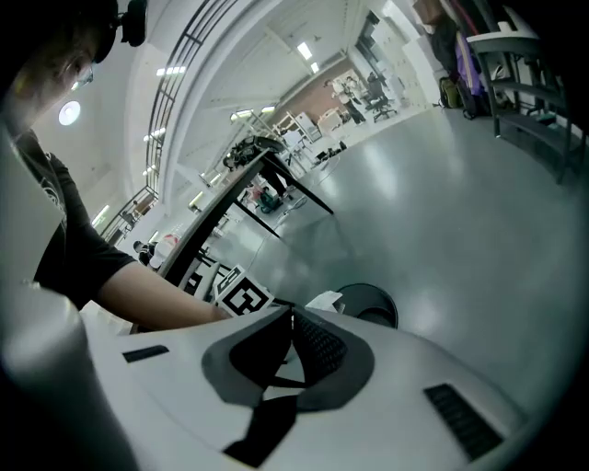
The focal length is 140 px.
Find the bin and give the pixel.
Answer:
(368, 301)

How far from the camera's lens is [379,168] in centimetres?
111.1

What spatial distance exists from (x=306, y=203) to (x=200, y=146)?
416.9 centimetres

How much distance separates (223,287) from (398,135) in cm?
218.3

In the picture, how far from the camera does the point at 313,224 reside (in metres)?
1.28

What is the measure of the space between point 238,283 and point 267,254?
1364 millimetres

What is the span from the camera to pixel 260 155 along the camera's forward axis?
2.224 ft

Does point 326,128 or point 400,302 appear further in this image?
point 326,128

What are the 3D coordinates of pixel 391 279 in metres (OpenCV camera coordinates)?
(0.461, 0.192, 0.567)

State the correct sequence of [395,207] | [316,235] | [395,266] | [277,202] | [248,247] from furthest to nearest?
[277,202]
[248,247]
[316,235]
[395,207]
[395,266]

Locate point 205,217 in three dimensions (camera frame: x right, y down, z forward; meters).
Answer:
(-0.278, -0.066, 0.393)

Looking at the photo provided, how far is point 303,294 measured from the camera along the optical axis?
2.849 ft

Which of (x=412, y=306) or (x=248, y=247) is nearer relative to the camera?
(x=412, y=306)

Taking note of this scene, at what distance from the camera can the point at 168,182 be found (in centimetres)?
310.5

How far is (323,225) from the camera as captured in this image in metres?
1.17

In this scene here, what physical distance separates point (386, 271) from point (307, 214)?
3.300 ft

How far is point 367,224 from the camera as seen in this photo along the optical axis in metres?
0.86

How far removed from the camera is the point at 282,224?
1.77 metres
